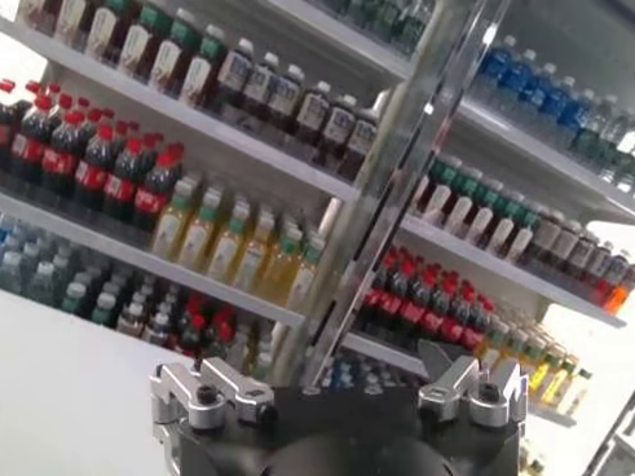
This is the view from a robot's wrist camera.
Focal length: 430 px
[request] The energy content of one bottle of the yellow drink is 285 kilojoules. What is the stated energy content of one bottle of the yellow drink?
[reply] 285 kilojoules
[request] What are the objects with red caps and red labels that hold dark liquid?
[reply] Bottles of cola
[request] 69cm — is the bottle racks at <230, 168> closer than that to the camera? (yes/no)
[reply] No.
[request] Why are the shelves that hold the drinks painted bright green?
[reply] The shelves are not bright green; they are white.
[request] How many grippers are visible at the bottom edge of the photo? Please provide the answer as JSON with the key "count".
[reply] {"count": 1}
